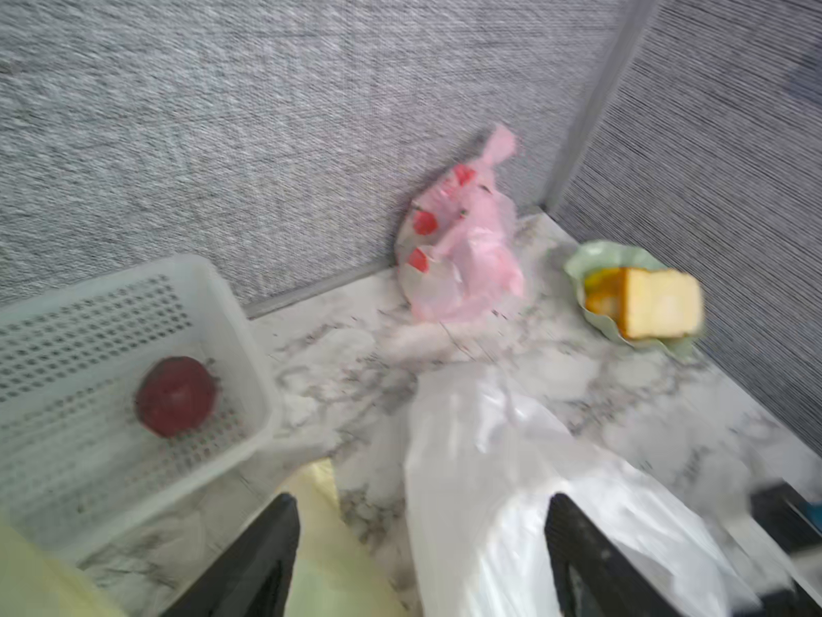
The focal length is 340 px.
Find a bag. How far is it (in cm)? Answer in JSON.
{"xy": [457, 262], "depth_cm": 48.7}
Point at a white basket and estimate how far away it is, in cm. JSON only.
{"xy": [32, 442], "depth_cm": 36.5}
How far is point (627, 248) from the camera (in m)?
0.630
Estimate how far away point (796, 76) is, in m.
0.449
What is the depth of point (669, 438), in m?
0.491
